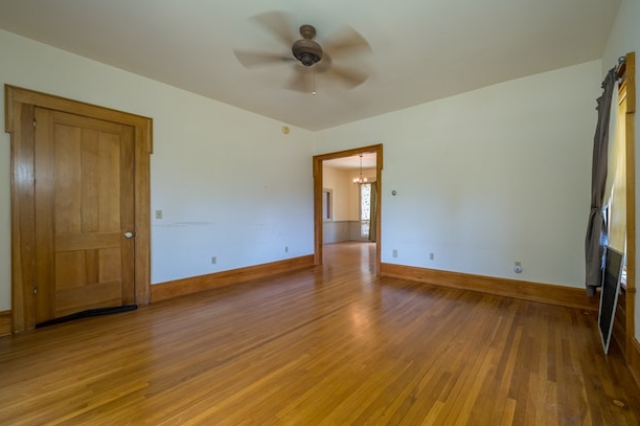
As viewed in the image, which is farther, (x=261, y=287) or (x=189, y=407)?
(x=261, y=287)

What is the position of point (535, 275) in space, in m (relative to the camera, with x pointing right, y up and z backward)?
(2.81, -0.81, -3.55)

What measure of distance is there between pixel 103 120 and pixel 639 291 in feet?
17.4

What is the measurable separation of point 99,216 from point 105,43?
1914mm

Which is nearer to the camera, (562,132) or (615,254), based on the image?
(615,254)

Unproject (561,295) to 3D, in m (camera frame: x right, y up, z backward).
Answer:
(2.97, -1.02, -3.38)

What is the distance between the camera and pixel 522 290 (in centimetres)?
363

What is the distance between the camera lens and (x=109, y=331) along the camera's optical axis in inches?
104

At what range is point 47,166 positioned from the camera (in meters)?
2.82

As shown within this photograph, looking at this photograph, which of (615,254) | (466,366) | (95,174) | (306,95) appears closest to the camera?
(466,366)

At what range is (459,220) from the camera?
414 centimetres

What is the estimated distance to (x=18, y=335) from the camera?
8.32 ft

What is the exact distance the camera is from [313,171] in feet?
19.6

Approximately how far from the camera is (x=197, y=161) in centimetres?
399

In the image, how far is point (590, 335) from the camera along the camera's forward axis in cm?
258

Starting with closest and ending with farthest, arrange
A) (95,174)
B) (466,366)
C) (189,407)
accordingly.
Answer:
(189,407) → (466,366) → (95,174)

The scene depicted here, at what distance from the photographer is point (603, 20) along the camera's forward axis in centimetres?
249

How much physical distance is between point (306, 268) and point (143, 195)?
130 inches

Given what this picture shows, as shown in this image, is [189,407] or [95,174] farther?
[95,174]

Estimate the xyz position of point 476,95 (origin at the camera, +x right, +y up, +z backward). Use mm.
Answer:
(2282, 1716, -3957)

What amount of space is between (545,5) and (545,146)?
176cm

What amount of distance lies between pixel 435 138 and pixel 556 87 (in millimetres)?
1493

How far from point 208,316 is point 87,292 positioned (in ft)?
4.96
